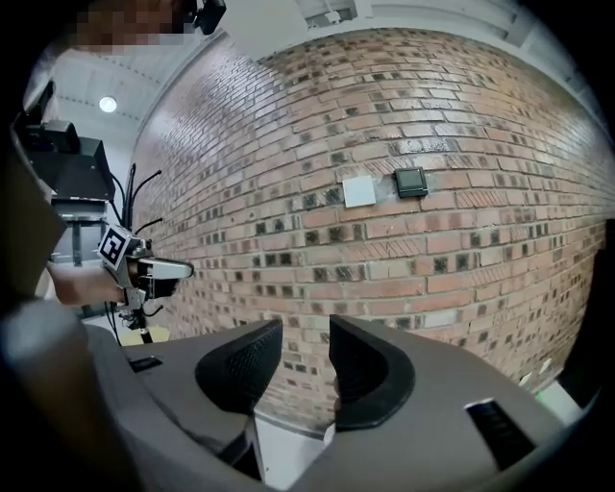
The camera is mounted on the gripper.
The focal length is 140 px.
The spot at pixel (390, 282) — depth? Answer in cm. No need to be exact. ~41 centimetres.
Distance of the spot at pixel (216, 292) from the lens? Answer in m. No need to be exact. ~0.68 metres.
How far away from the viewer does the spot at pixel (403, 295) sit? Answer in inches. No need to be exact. ~16 inches.
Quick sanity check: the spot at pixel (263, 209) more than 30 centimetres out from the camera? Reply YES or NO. YES.
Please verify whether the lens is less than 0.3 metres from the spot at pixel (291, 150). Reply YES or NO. NO.
